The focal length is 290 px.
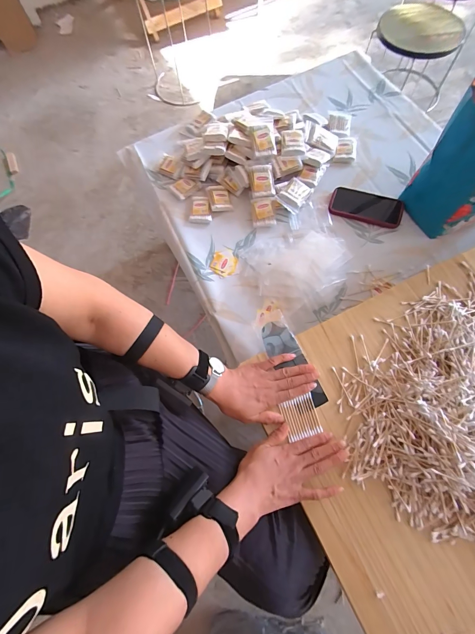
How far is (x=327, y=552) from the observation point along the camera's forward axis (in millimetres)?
451

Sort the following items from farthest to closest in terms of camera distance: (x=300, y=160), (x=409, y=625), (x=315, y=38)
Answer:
(x=315, y=38)
(x=300, y=160)
(x=409, y=625)

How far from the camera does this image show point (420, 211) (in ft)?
2.30

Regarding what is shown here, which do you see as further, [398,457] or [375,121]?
[375,121]

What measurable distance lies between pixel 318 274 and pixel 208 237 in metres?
0.29

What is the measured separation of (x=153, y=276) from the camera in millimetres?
1282

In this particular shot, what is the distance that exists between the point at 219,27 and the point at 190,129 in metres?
1.62

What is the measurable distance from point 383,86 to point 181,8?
5.362 ft

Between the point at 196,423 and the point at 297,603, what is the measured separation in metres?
0.29

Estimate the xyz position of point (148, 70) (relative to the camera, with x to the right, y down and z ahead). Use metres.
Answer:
(-0.525, -1.458, 1.725)

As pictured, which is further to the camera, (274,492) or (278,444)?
(278,444)

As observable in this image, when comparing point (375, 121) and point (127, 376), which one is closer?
point (127, 376)

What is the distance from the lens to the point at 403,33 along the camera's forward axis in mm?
1032

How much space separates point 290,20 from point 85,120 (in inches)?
56.77

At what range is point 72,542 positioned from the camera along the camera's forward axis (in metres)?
0.27

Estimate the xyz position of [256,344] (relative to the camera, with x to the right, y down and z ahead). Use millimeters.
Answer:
(41, 59, 617)

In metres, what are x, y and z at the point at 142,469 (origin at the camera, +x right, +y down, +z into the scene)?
(-0.126, 0.203, 0.387)

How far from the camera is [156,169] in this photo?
2.615 feet

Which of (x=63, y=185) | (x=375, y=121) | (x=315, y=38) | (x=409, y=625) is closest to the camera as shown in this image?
(x=409, y=625)

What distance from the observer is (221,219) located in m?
0.74

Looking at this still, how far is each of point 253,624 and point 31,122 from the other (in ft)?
7.87

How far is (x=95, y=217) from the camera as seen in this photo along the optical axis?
138.5 cm

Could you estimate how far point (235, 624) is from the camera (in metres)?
0.82
